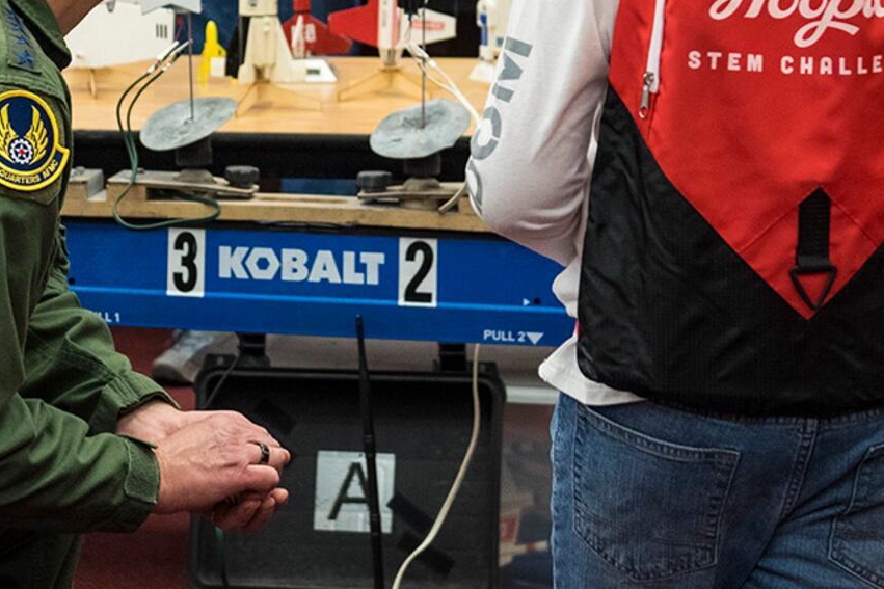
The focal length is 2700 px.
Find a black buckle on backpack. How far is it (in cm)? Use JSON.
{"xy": [813, 250], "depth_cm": 184.2}
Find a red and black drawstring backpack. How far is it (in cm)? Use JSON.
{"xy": [786, 133], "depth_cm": 183.1}
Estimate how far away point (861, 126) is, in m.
1.843
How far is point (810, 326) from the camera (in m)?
1.848
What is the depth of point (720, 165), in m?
1.833
